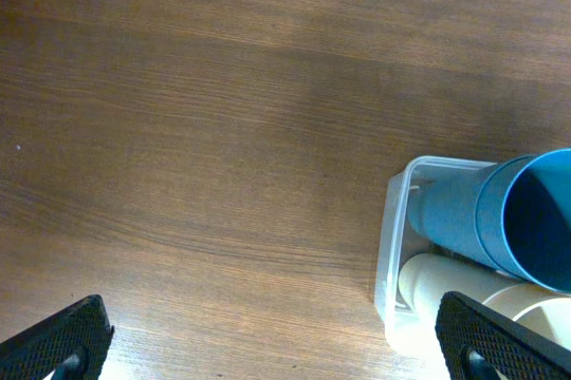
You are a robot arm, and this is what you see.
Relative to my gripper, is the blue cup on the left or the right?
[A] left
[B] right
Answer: B
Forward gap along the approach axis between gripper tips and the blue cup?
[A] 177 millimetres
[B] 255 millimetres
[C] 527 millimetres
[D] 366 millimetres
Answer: A
